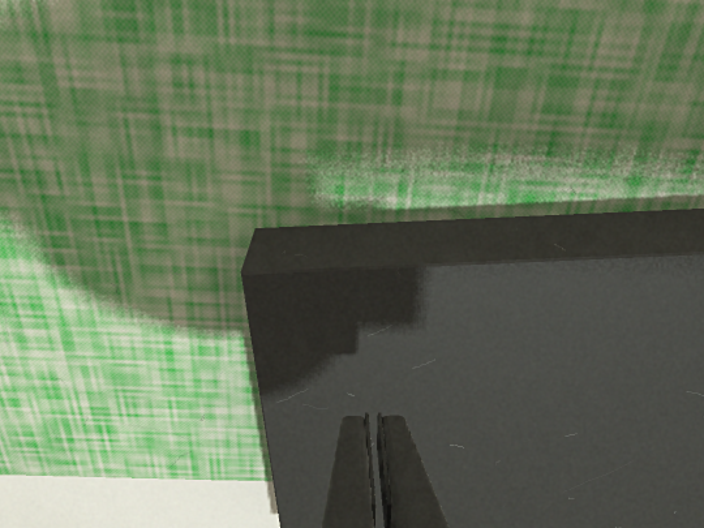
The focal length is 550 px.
- What left/right and up/down correction puts the spot at pixel (556, 498) dead ahead of the jaws? Answer in a sentence.
- The lateral and vertical move bringing the gripper in line with the spot at pixel (556, 498) is 85mm to the right and 78mm down.
- What left/right and up/down correction puts the spot at pixel (481, 450) dead ahead of the jaws? Answer in a sentence.
- The lateral and vertical move bringing the gripper in line with the spot at pixel (481, 450) is 49mm to the right and 49mm down.
- What left/right and up/down correction puts the spot at pixel (575, 93) dead ahead of the jaws? Answer in a sentence.
- The lateral and vertical move bringing the gripper in line with the spot at pixel (575, 93) is 75mm to the right and 85mm up.
